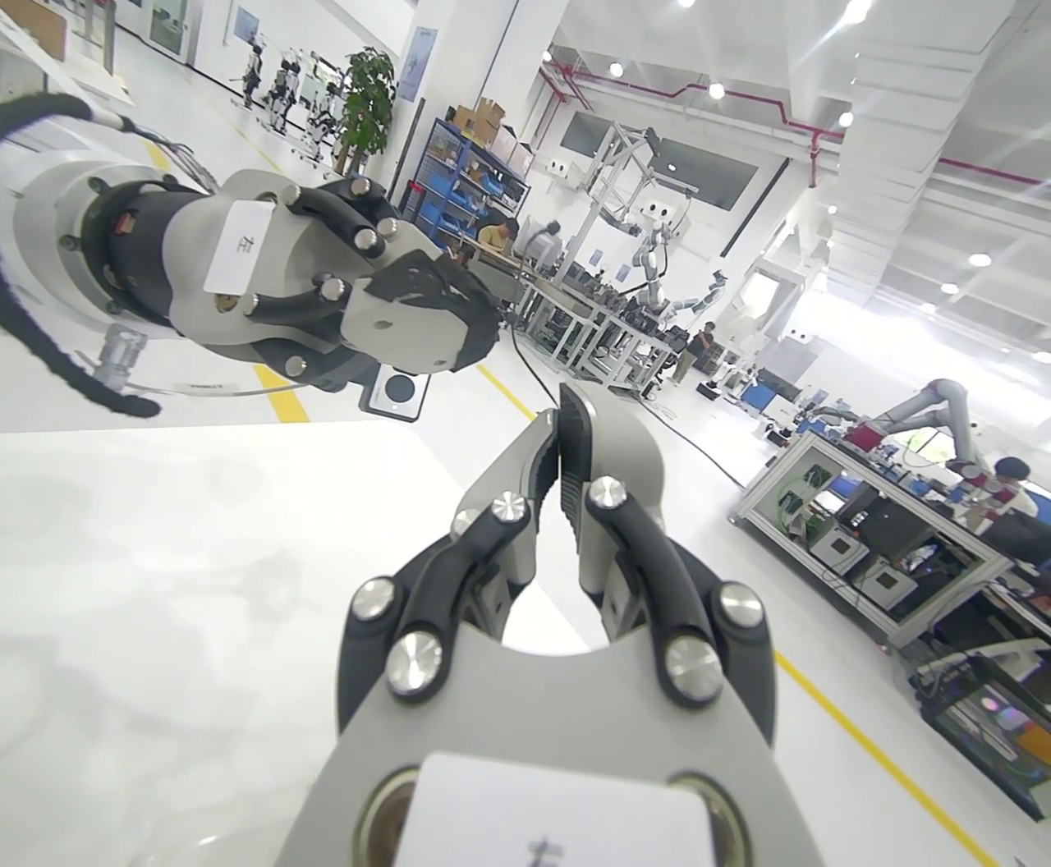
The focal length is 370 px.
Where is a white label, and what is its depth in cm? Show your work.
Pixel: (246, 224)
Opposite edges: (222, 294), (254, 201)
Apparent span = sqrt((254 - 222)^2 + (294 - 201)^2) = 98 px
Physical span ≈ 3.7 cm
Distance = focal length * physical span / apparent span = 370 * 3.7 / 98 = 14.0 cm
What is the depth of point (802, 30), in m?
3.487
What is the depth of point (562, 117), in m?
6.294
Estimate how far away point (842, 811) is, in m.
1.199
